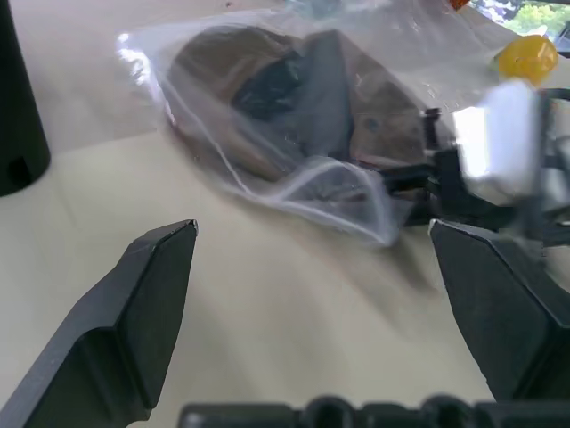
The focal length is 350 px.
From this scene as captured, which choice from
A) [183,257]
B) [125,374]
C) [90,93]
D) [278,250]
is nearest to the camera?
[125,374]

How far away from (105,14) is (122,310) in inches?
15.32

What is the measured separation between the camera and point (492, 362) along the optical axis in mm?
73

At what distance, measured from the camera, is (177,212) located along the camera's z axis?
0.682ft

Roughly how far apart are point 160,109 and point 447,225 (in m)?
0.235

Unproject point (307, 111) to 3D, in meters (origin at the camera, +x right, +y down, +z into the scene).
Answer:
(0.018, -0.076, 0.258)

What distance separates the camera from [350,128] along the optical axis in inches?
10.18

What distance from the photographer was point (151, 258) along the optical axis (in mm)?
72

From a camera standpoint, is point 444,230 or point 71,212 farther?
point 71,212

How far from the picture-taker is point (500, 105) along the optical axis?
0.137 meters

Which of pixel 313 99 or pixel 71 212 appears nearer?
pixel 71 212

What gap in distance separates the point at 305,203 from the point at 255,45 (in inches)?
6.46

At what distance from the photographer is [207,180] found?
0.750ft

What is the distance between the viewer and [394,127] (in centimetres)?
27.8

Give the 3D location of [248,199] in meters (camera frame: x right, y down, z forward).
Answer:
(-0.022, -0.010, 0.224)

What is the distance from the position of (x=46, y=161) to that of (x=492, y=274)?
23.2cm

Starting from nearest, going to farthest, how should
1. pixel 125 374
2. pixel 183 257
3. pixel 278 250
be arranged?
pixel 125 374 → pixel 183 257 → pixel 278 250

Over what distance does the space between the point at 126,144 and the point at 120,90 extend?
0.064m

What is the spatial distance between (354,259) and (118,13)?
343 mm

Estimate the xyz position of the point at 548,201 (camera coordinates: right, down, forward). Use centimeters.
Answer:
(10.7, -0.5, 14.0)

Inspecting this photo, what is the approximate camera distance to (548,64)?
1.448 ft

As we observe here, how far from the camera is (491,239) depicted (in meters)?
0.078

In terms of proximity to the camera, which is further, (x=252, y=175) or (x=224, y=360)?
(x=252, y=175)
